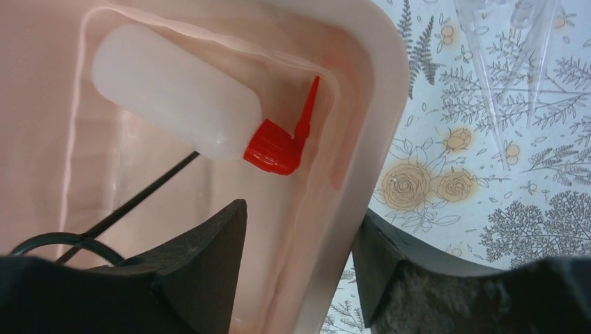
Right now, the red cap is 75 mm from the gripper tips.
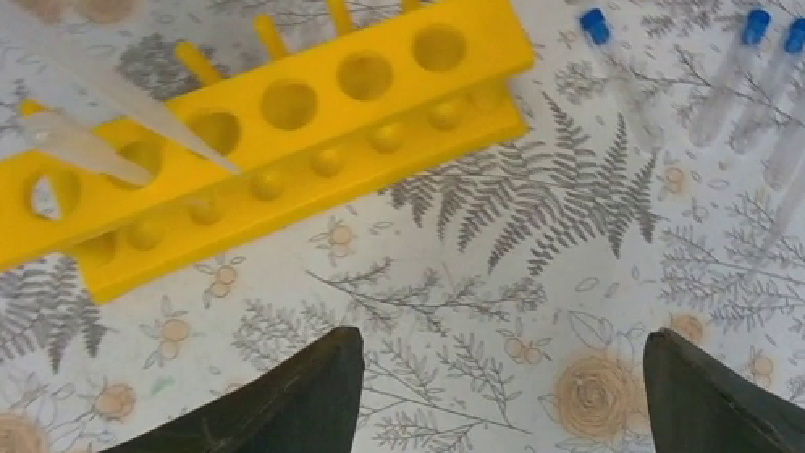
Right now, the blue cap seen at (800, 29) is 317 mm from the gripper tips.
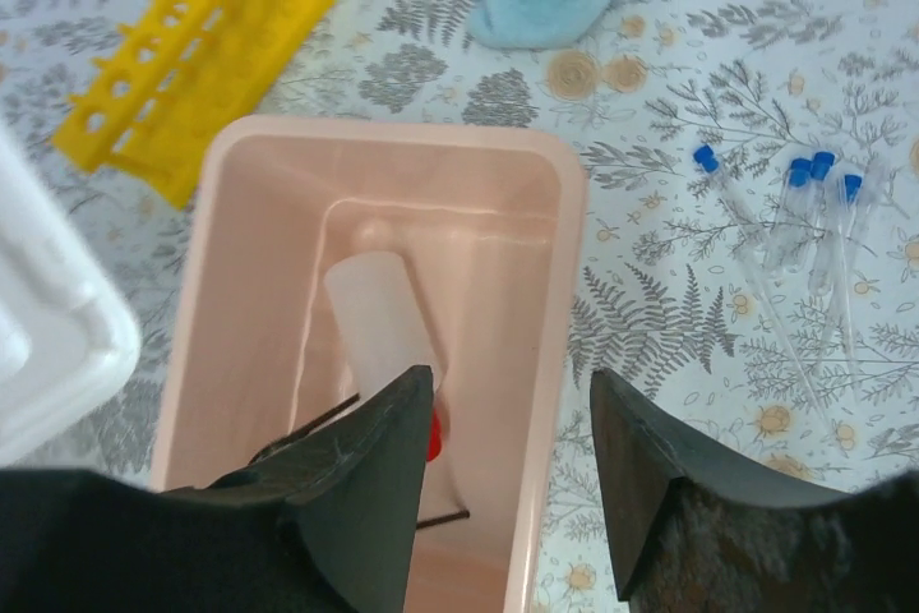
Right now, the light-blue cloth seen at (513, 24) is 356 mm from the gripper tips.
